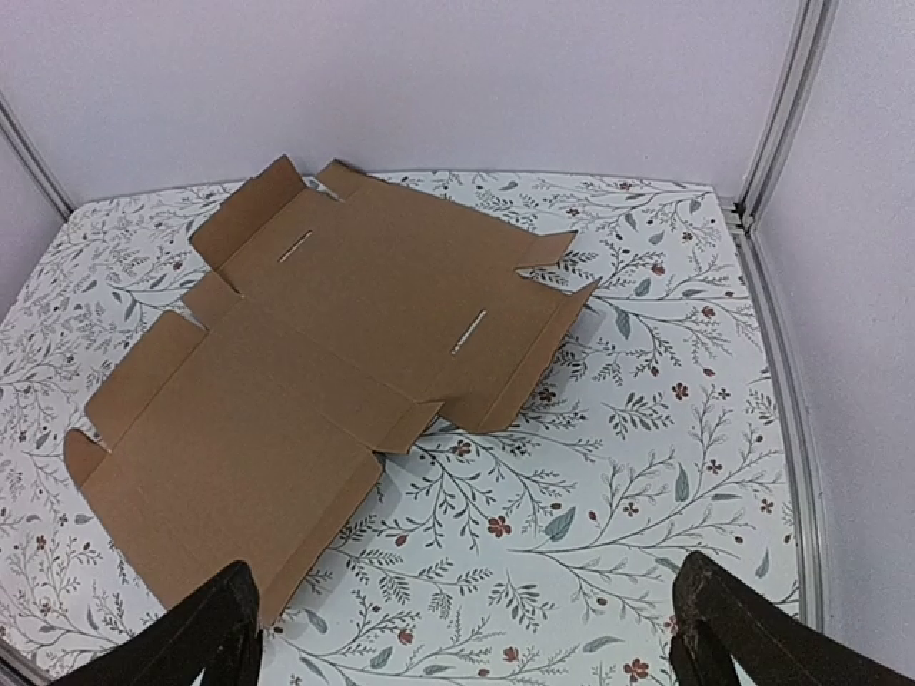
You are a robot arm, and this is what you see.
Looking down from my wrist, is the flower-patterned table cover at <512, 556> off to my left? No
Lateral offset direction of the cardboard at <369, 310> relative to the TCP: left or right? left
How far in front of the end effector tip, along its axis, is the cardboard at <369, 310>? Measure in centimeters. 41.0
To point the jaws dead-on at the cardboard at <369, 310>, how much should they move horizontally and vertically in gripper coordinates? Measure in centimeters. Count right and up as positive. -9.4, -9.6
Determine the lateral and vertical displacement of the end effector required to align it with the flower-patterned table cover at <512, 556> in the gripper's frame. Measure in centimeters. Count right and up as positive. 4.1, -21.7
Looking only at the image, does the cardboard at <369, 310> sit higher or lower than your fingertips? Higher
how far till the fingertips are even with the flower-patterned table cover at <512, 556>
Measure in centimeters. 19.0
